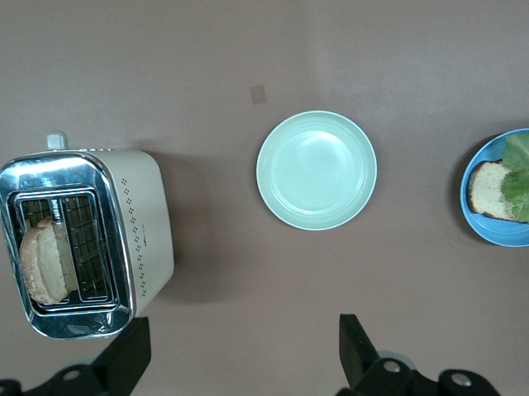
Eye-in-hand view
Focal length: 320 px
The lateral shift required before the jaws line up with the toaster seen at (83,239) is 23.5 centimetres left.
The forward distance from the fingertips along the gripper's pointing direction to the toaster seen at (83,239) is 25.9 centimetres.
